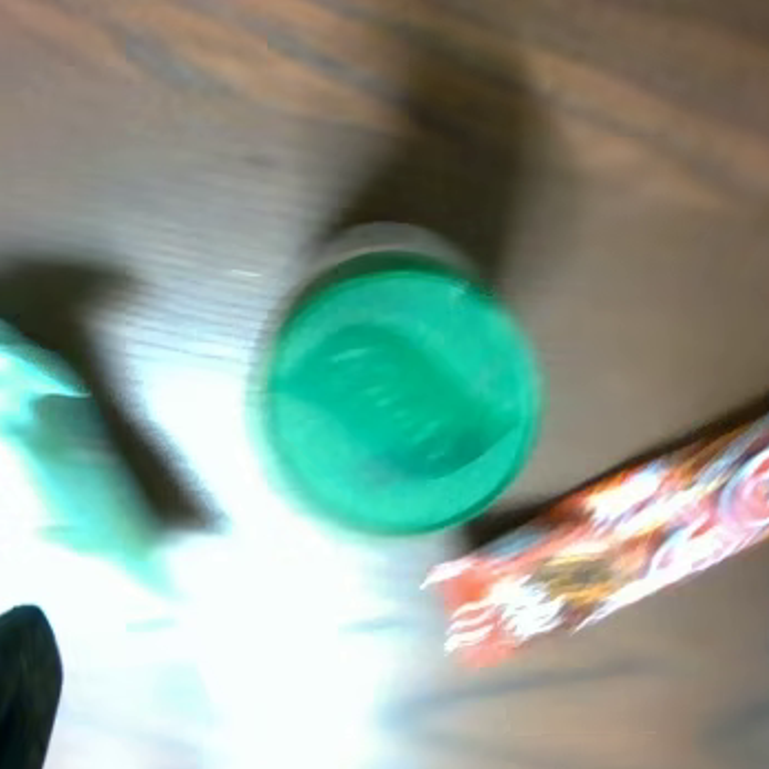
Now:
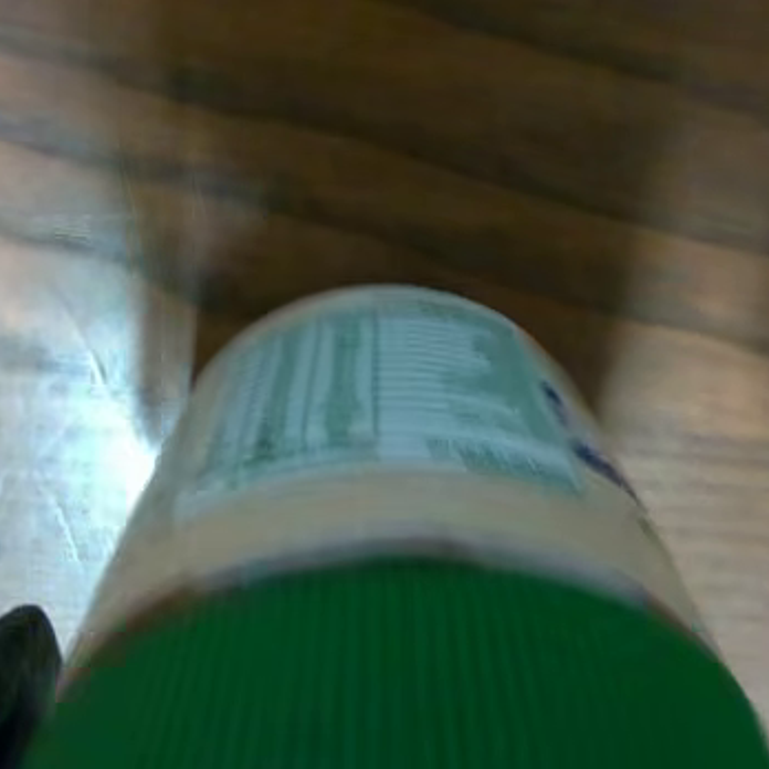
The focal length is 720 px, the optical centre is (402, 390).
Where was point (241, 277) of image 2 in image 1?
[312, 44]
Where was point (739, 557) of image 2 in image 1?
[572, 249]
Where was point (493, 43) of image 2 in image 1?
out of view
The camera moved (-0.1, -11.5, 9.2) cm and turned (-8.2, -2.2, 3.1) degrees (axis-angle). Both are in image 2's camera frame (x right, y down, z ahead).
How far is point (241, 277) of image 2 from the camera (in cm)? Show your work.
In image 1: (312, 44)
Lens distortion: small
Corrected for the turn = (312, 44) rotated by (8.2, 2.2, -3.1) degrees = (311, -86)
Disparity in y = -86 - 277 = -363 px
Pixels from centre = -86 - 390 = -476 px
Depth = (focal length * move down - pixels from centre * move ahead) / disparity = (720 * (-11.5) - (-476) * 9.2) / (-363) = (-8280 - (-4379.2)) / (-363) = -3900.8 / (-363) = 10.7 cm
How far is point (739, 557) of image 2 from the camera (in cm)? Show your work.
In image 1: (572, 249)
Lens distortion: small
Corrected for the turn = (572, 249) rotated by (8.2, 2.2, -3.1) degrees = (598, 126)
Disparity in y = 126 - 557 = -431 px
Pixels from centre = 126 - 390 = -264 px
Depth = (focal length * move down - pixels from centre * move ahead) / disparity = (720 * (-11.5) - (-264) * 9.2) / (-431) = (-8280 - (-2428.8)) / (-431) = -5851.2 / (-431) = 13.6 cm
